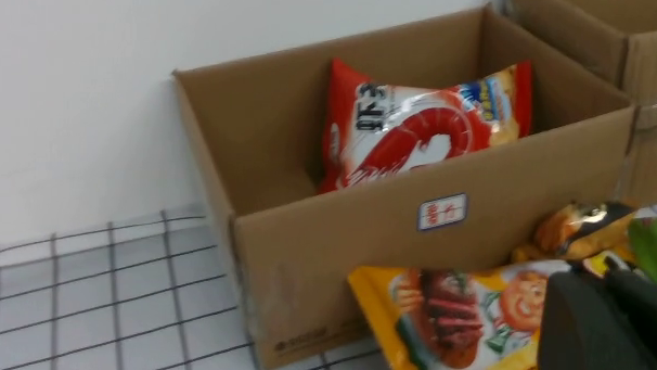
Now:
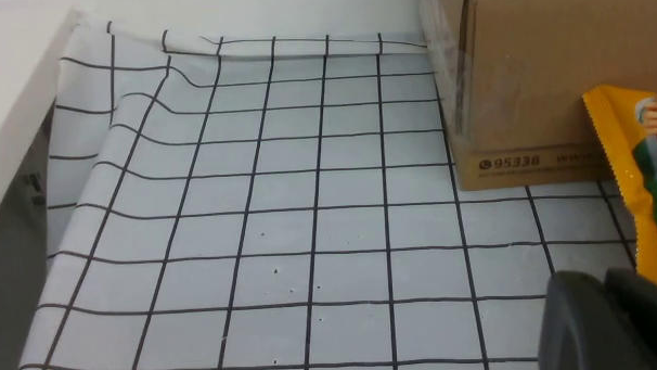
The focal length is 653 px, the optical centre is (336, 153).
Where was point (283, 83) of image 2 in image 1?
[71, 283]
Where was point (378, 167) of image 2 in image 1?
[183, 363]
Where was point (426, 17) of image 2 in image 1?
[205, 198]
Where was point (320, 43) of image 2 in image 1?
[104, 234]
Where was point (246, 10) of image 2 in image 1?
[19, 214]
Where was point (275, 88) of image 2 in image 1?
[63, 291]
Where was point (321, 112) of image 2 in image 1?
[116, 310]
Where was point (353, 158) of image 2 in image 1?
[156, 359]
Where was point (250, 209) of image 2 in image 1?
out of view
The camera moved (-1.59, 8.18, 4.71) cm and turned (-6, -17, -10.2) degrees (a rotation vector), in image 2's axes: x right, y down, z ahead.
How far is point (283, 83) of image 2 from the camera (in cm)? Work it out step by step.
Match in image 1: (71, 283)
Lens distortion: small
With the camera's turn undone = (71, 283) rotated by (6, 17, 10.2) degrees = (268, 178)
Shift in y = 178 − 83 = 95 px
Pixels from centre = 178 − 153 = 25 px
Depth = (focal length × move down − pixels from centre × move ahead) ÷ shift = (653 × 8.18 − 25 × 4.71) ÷ 95 = (5341.54 − 117.75) ÷ 95 = 5223.79 ÷ 95 = 55.0 cm
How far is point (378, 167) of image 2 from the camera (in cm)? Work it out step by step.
Match in image 1: (183, 363)
Lens distortion: small
With the camera's turn undone = (183, 363) rotated by (6, 17, 10.2) degrees = (353, 273)
Shift in y = 273 − 167 = 106 px
Pixels from centre = 273 − 153 = 120 px
Depth = (focal length × move down − pixels from centre × move ahead) ÷ shift = (653 × 8.18 − 120 × 4.71) ÷ 106 = (5341.54 − 565.2) ÷ 106 = 4776.34 ÷ 106 = 45.1 cm
